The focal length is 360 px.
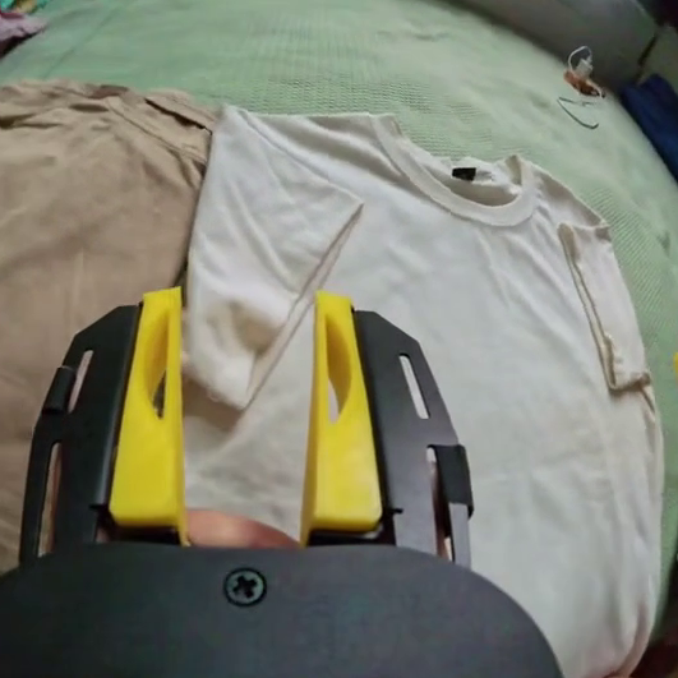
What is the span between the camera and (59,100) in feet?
0.79

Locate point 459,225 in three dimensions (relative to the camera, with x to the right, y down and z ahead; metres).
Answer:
(0.131, -0.116, 0.365)

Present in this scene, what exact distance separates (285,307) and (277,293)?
1.3 cm

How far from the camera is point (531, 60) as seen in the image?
2.935ft

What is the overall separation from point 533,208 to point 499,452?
0.30 metres

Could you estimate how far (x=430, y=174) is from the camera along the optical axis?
1.211 ft

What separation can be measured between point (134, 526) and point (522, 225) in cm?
46.6

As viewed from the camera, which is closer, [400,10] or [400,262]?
[400,262]

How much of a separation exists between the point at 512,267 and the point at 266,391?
29.6 centimetres

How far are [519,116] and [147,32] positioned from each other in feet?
2.26

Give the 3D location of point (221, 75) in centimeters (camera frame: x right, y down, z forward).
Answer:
(-13.0, -33.0, 35.7)

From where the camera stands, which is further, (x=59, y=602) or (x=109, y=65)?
(x=109, y=65)

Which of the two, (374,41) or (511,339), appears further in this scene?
(374,41)

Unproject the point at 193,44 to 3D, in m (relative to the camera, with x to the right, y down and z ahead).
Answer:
(-0.188, -0.434, 0.385)

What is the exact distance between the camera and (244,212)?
271 mm

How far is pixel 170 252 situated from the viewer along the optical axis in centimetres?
23.6

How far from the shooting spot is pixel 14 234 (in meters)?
0.18

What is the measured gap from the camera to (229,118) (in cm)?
28.8

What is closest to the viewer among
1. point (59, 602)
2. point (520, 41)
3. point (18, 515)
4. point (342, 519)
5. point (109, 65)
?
point (59, 602)

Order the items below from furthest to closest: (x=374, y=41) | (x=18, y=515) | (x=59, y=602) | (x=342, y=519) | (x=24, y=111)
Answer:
(x=374, y=41) → (x=24, y=111) → (x=18, y=515) → (x=342, y=519) → (x=59, y=602)

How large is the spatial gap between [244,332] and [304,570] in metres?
0.20

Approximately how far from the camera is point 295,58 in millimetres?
415

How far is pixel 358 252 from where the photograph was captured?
30.9cm
